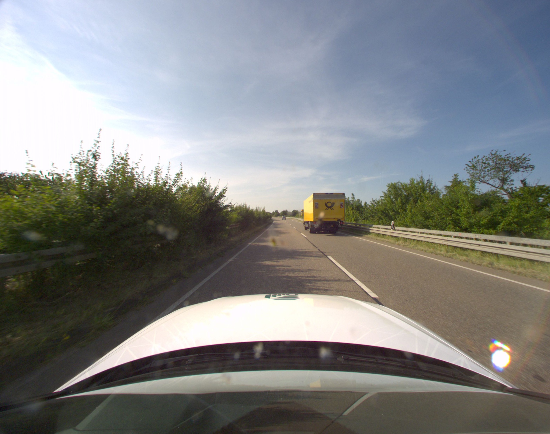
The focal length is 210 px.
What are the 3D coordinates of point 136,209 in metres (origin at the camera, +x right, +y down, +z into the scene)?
(-3.14, -0.15, 4.54)

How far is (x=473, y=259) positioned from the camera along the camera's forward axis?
6.80 meters

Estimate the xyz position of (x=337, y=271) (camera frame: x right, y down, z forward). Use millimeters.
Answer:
(1663, 1558, 5847)

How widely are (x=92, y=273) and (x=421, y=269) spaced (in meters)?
8.08

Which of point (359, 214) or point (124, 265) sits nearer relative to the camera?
point (124, 265)

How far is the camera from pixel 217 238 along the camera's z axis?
11009 millimetres

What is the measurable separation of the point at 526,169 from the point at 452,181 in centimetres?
777

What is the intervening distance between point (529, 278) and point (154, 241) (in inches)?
374

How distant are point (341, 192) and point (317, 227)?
315cm

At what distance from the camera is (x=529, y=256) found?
5.49m

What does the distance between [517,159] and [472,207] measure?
1797 cm

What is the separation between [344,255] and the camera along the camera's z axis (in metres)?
8.00

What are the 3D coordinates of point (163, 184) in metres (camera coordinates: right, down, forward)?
(-3.30, -0.88, 5.91)

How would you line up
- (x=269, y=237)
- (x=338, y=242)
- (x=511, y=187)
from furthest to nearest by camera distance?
1. (x=511, y=187)
2. (x=269, y=237)
3. (x=338, y=242)

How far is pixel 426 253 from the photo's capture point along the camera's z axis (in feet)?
27.7

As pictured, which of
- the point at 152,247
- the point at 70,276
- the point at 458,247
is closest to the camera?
the point at 70,276

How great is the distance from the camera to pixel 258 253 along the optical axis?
8.74 m

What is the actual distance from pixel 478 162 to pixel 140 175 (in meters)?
33.6

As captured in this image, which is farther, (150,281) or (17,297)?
(150,281)

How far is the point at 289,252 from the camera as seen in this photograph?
893 cm

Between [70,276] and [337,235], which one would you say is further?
[337,235]

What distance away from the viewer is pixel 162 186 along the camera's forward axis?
530cm

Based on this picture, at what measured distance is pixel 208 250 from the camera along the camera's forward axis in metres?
8.32
